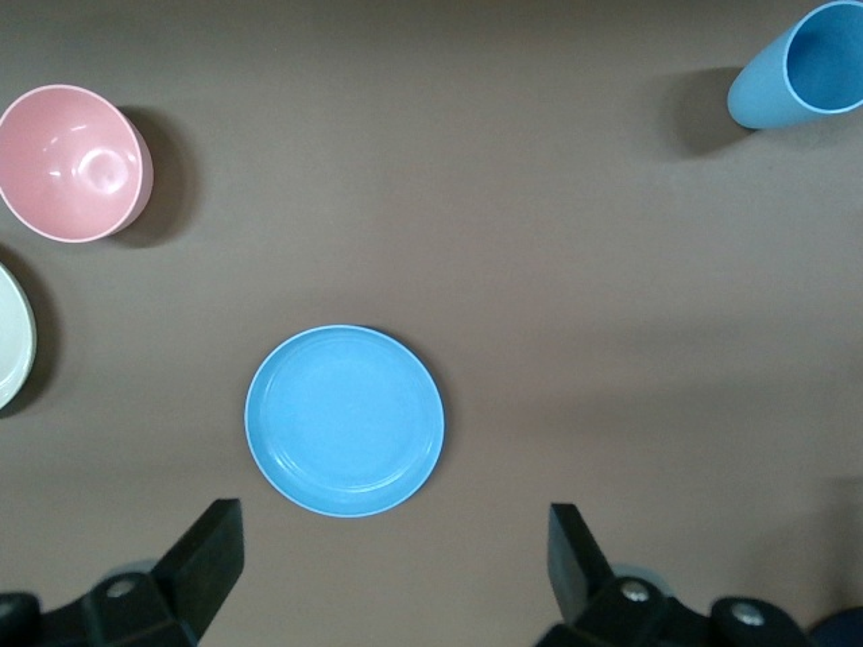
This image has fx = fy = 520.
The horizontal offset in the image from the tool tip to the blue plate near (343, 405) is 8.0 centimeters to the left.
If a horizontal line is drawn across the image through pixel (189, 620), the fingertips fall above it.
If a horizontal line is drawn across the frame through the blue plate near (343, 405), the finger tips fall below it.
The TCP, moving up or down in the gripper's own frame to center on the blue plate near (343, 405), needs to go 6.5 centimeters down.
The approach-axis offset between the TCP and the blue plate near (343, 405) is 36.8 centimeters.
